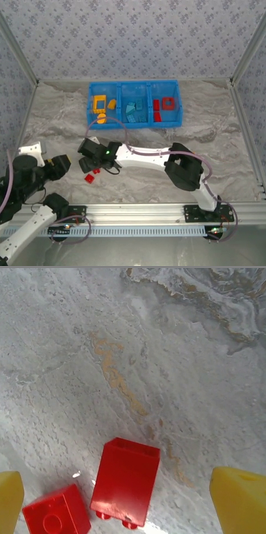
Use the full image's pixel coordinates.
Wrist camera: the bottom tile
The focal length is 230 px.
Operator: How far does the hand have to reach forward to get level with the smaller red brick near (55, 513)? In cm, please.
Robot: 2.8 cm
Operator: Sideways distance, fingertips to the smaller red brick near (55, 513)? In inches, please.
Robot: left: 1.5 in
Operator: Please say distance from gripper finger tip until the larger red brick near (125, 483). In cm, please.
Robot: 3.5 cm
